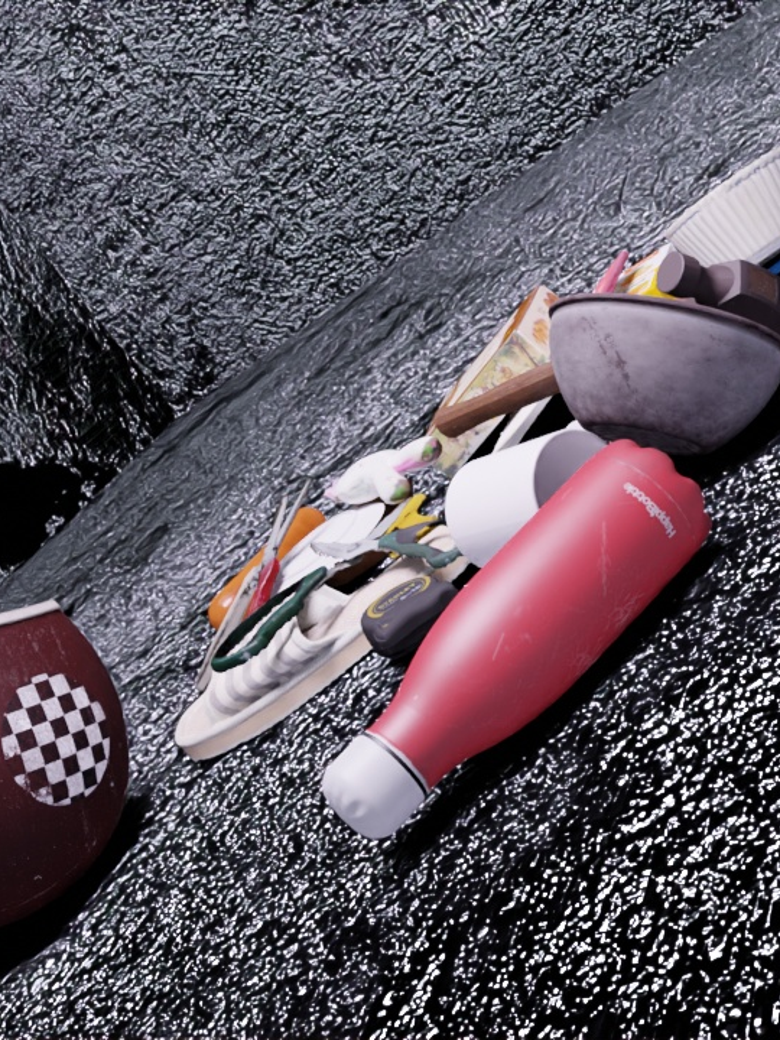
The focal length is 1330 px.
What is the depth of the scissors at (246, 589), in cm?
109.6
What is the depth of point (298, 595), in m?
0.899
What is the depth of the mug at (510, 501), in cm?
82.1
